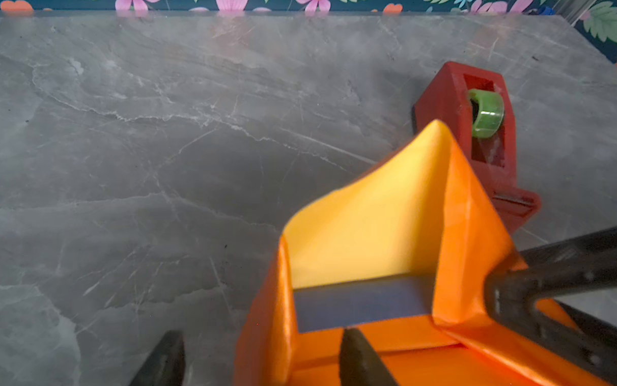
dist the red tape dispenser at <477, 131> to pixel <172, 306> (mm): 280
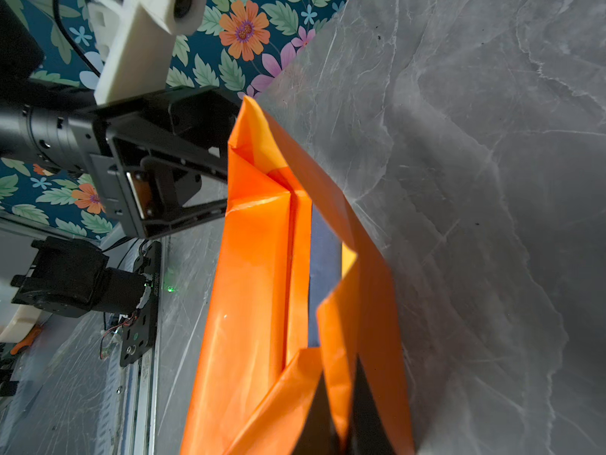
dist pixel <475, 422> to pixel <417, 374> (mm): 43
